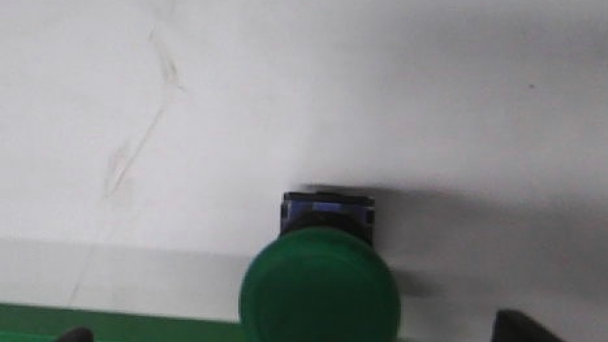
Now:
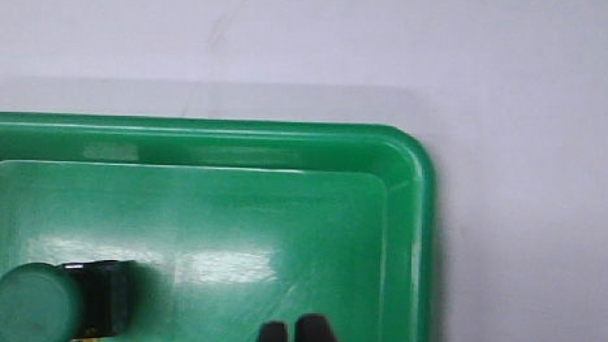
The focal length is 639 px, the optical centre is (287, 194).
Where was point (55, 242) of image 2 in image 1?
out of view
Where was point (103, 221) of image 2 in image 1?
out of view
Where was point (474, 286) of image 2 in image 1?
out of view
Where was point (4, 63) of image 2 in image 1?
out of view
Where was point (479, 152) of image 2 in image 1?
out of view
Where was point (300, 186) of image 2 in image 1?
out of view
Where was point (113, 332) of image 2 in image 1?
out of view
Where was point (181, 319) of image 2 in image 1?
out of view
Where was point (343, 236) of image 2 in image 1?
out of view
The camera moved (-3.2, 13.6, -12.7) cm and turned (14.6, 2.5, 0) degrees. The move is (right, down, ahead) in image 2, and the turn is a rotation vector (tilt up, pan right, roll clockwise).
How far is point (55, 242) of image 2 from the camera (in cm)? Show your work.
Same point in image 1: out of view, so can't triangulate
Depth ≈ 33.5 cm
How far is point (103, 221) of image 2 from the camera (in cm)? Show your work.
Same point in image 1: out of view, so can't triangulate
Depth ≈ 33.6 cm
